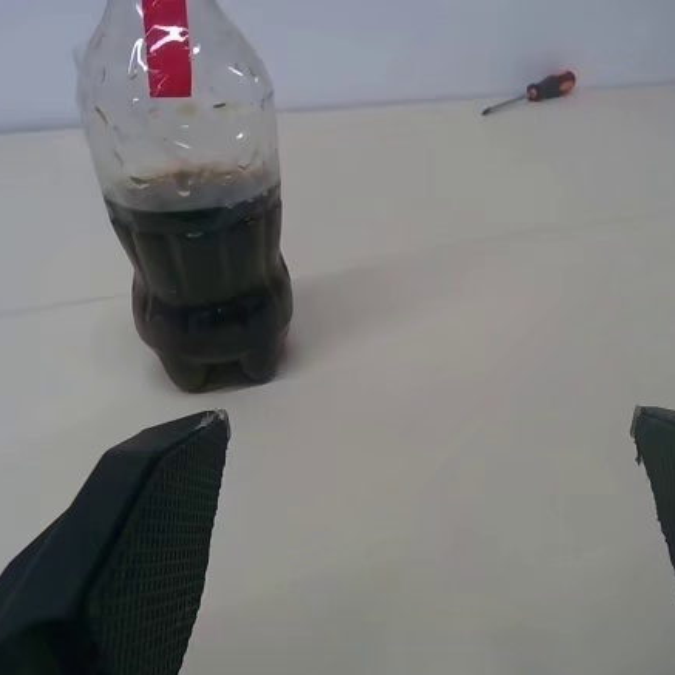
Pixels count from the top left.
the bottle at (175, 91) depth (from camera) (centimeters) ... 18.7
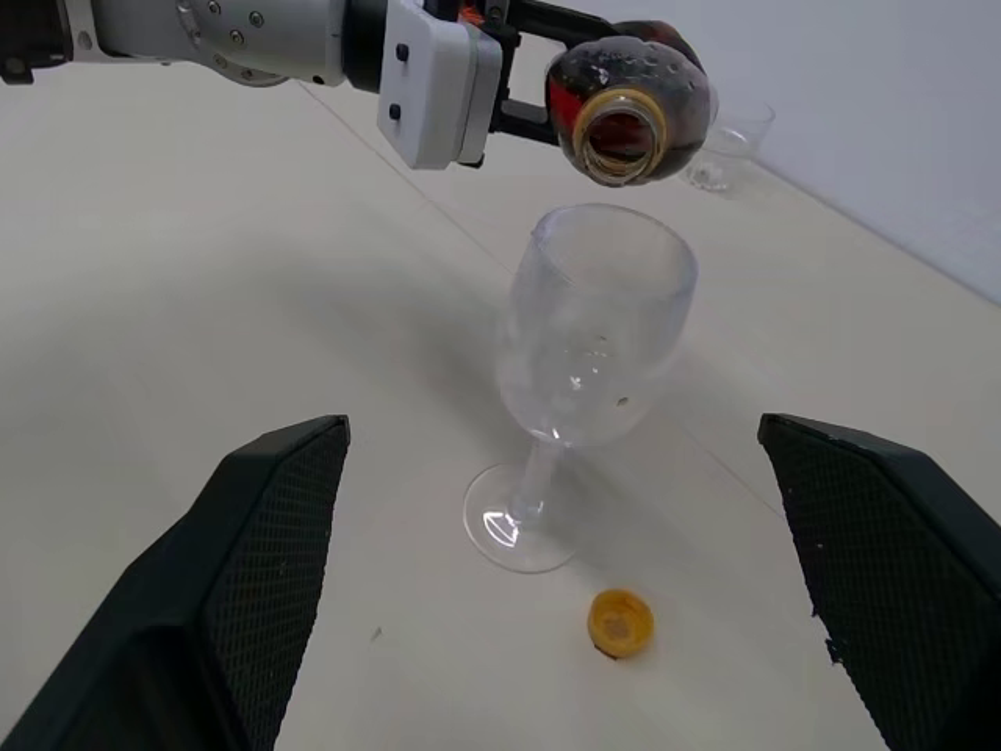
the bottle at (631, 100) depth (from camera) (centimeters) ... 20.5
